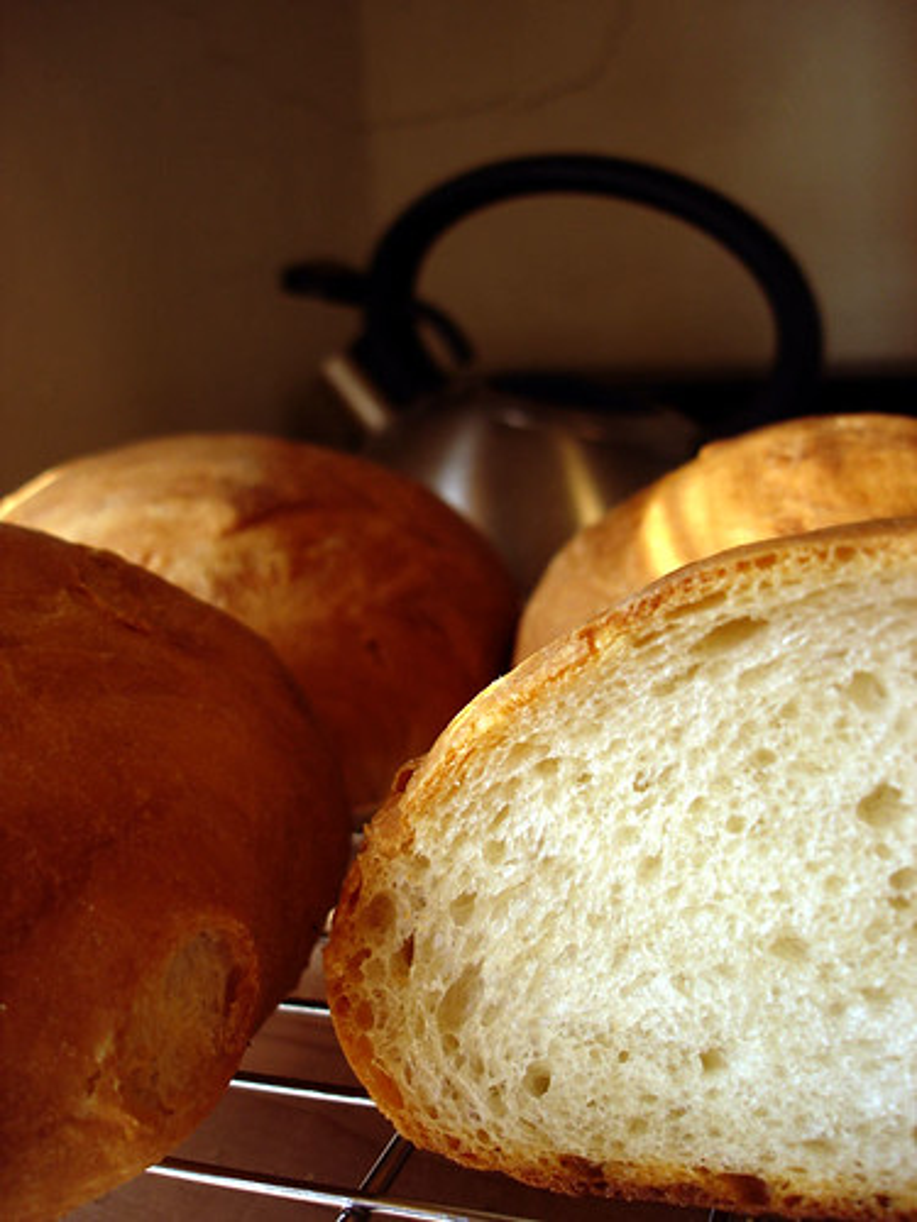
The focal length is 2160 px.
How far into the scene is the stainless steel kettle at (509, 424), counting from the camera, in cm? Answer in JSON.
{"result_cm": 86.8}

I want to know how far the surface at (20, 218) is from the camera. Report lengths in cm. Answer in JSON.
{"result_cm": 88.1}

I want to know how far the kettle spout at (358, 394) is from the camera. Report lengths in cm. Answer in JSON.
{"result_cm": 97.2}

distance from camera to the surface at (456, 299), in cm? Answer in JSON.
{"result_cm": 117.8}

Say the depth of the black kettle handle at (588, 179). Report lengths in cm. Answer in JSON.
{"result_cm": 84.4}

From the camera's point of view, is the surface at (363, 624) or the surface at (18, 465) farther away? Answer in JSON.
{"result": "surface at (18, 465)"}

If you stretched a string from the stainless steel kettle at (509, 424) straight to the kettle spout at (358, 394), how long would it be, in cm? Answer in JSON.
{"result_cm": 12.4}

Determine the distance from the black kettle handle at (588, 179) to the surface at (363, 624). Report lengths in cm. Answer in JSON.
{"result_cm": 24.3}

